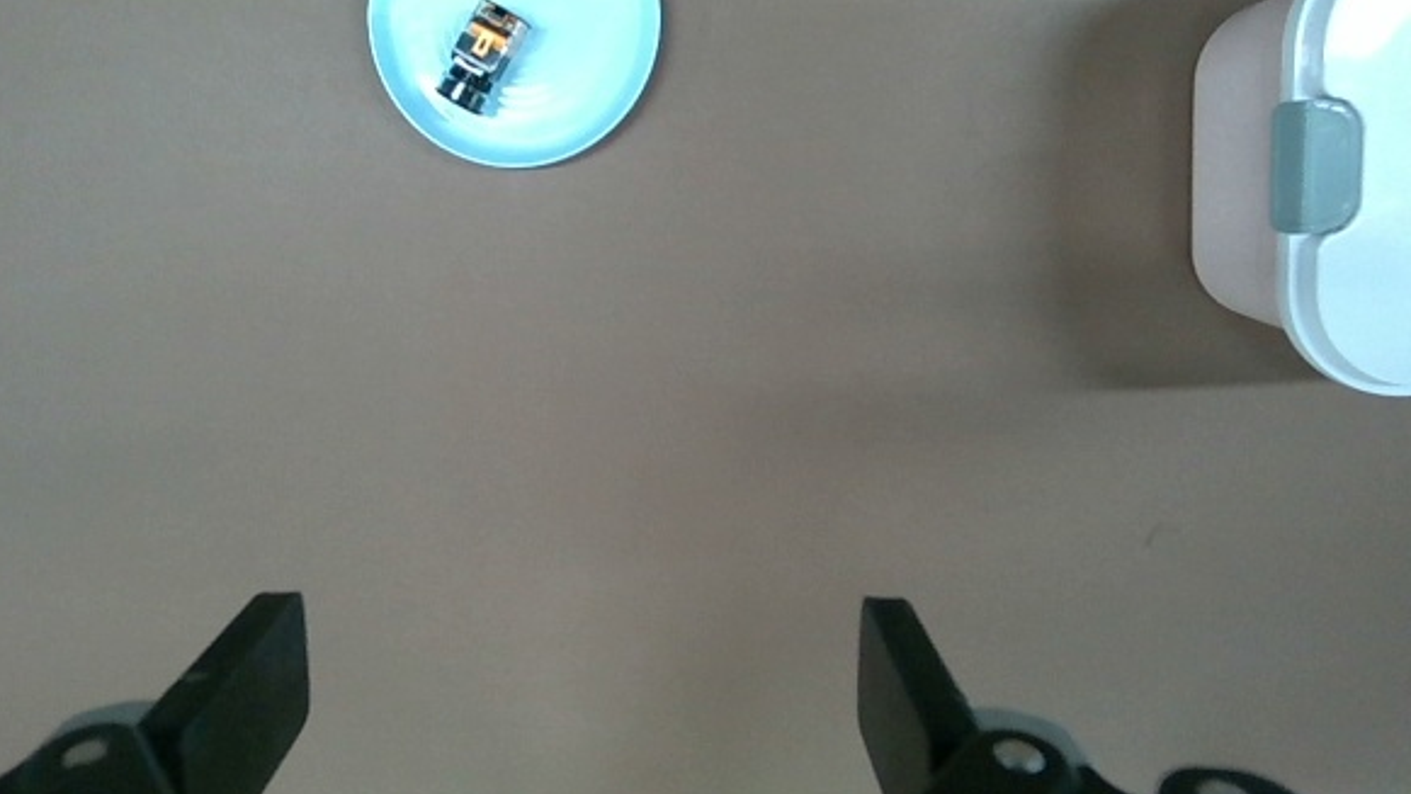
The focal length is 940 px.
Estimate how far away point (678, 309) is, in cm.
63.0
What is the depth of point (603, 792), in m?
0.678
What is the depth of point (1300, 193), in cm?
45.6
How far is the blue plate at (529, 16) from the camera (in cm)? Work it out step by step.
True size ≈ 18.3 cm
Edges: (370, 16), (659, 16)
Size in pixels = 659 - 370 = 289 px
Depth = focal length * true size / size in pixels = 940 * 18.3 / 289 = 59.5 cm
